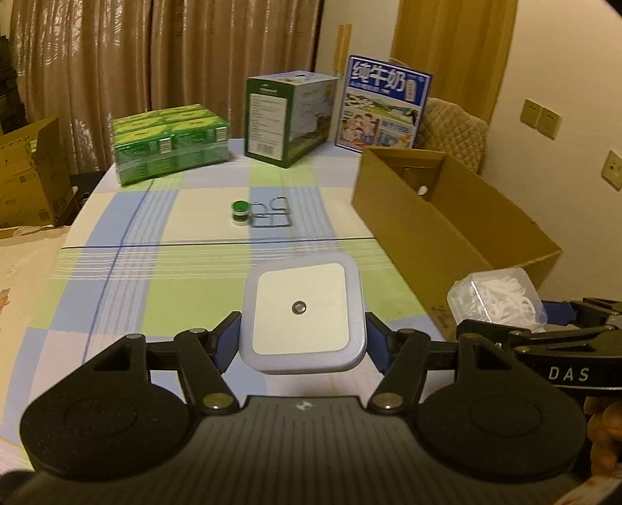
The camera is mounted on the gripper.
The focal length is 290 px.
Question: Can you tell if point column 191, row 17 is more than 200 centimetres away from the camera? Yes or no?
Answer: No.

Question: What's the camera's distance to point column 275, row 150? No need to be exact. Answer in a sentence.
Answer: Point column 275, row 150 is at a depth of 64 centimetres.

Question: Estimate how far from the lens point column 189, row 289 is. No need to be exact. Answer in a sentence.
Answer: Point column 189, row 289 appears at a camera distance of 36 centimetres.

Question: I want to know how far point column 275, row 150 is from point column 278, row 228. No need to be exact. Answer in a sentence.
Answer: Point column 275, row 150 and point column 278, row 228 are 25 centimetres apart.

Question: Where along the depth axis is point column 278, row 228, counting from the camera? No need to be exact. Answer in a sentence.
Answer: The camera depth at point column 278, row 228 is 49 centimetres.

Question: the depth at point column 147, row 64? No need to be exact. Answer in a sentence.
Answer: Point column 147, row 64 has a depth from the camera of 112 centimetres.

Question: Can you tell how far point column 507, row 273 is from the camera? No need to be exact. Answer in a sentence.
Answer: The camera is separated from point column 507, row 273 by 19 centimetres.

